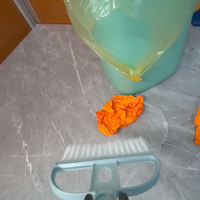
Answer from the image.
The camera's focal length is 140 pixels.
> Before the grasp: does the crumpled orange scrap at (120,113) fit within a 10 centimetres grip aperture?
yes
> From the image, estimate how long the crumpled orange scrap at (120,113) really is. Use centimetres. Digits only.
11.8
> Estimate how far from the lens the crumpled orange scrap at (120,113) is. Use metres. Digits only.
0.340
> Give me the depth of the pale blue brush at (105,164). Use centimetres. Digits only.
13.2
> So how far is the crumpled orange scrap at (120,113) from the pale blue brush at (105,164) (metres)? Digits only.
0.219
